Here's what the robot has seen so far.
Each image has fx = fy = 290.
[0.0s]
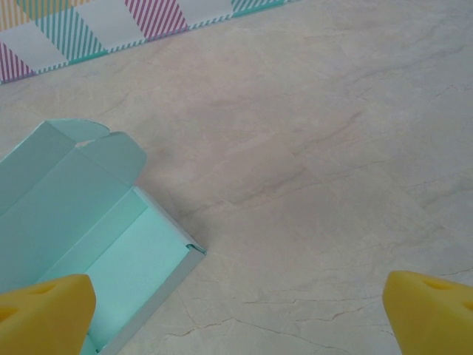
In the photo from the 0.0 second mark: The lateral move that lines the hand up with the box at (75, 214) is 6 inches to the left.
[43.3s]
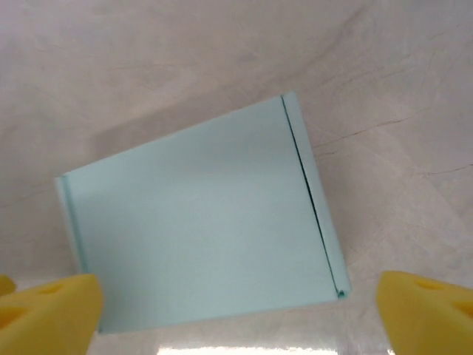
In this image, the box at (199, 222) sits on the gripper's left.
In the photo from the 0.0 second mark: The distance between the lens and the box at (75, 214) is 11 inches.
